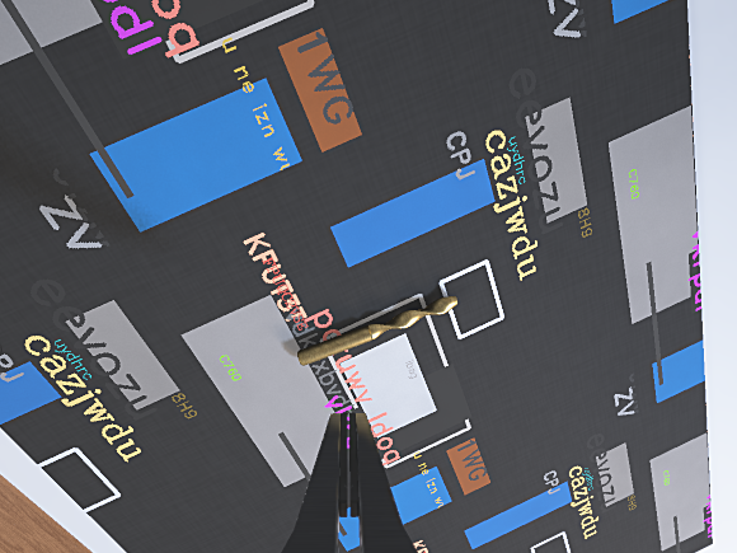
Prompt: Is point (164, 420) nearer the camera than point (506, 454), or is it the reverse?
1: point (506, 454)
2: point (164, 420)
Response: 2

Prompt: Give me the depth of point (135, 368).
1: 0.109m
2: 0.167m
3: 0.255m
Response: 2

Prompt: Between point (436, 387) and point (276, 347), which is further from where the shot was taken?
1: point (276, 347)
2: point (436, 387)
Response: 2

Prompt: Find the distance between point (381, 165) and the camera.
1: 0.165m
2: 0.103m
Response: 1

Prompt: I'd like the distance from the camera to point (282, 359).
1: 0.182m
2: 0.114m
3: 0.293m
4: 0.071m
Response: 1

